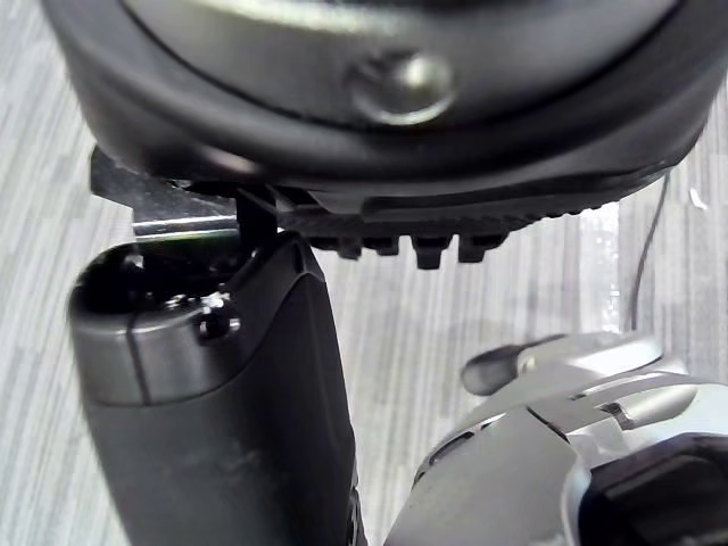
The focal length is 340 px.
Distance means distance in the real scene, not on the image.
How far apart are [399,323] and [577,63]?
547 mm

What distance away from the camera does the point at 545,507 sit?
2.45 inches

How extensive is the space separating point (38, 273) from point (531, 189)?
919mm

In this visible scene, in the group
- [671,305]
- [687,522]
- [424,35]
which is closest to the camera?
[424,35]

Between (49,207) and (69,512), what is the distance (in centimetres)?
57.7

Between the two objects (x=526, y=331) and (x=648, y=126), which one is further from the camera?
(x=526, y=331)

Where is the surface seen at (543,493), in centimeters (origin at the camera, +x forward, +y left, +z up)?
(6.6, -3.3, -4.1)

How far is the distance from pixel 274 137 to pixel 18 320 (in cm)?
90.9

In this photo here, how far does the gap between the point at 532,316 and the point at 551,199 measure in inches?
21.62

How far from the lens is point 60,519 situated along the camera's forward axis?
1.935 feet

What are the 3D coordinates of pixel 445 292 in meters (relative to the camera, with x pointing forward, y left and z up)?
(0.588, -0.128, -0.025)

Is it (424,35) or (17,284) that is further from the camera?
(17,284)

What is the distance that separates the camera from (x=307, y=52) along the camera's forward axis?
0.048m

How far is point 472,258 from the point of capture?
0.100 metres

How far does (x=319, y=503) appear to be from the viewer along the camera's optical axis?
6.7cm

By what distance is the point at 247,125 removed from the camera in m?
0.050

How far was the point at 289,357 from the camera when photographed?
62 millimetres

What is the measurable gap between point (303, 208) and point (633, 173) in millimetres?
61

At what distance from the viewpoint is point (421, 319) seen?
1.909ft

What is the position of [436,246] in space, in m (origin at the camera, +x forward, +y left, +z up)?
(0.093, -0.018, 0.009)

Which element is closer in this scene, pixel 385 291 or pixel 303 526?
pixel 303 526

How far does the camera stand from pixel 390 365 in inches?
22.60

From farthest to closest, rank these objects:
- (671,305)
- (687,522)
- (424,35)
1. (671,305)
2. (687,522)
3. (424,35)
